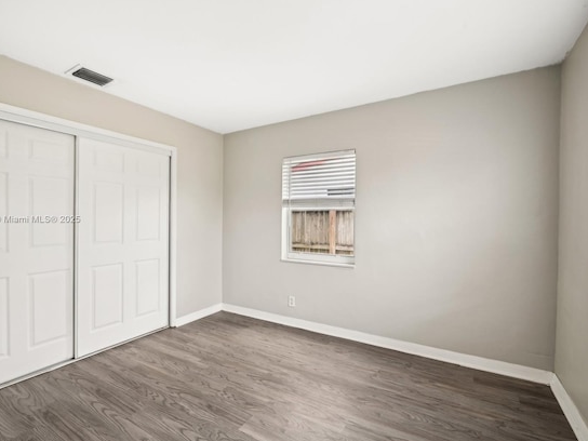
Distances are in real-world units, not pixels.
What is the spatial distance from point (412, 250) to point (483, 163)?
0.98 metres

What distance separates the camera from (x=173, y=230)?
3.53 metres

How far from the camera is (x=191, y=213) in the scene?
3771mm

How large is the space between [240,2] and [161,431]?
8.69 feet

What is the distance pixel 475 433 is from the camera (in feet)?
6.06

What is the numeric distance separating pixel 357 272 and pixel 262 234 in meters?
1.37

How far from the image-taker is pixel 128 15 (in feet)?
5.80

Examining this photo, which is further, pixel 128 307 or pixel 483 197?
pixel 128 307

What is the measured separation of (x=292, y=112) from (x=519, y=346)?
3.14m

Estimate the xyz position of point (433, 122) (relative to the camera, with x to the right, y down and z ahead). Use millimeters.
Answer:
(1322, -927, 2789)

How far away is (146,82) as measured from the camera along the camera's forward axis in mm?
2640

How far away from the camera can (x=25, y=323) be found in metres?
2.35

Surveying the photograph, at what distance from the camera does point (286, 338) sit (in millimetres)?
3259

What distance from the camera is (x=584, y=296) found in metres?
1.86

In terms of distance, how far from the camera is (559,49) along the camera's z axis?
2128 mm

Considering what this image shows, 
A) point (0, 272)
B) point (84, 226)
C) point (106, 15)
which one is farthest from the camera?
point (84, 226)

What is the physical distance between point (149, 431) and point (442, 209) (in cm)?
287

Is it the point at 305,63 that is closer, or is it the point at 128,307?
the point at 305,63

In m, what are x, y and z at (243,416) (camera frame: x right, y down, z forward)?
(-0.34, 1.33, 1.96)

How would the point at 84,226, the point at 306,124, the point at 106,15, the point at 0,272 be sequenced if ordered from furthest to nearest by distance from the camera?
the point at 306,124
the point at 84,226
the point at 0,272
the point at 106,15

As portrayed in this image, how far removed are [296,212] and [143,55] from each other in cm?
229

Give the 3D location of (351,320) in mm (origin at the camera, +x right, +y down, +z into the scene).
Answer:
(635, 1109, 3243)
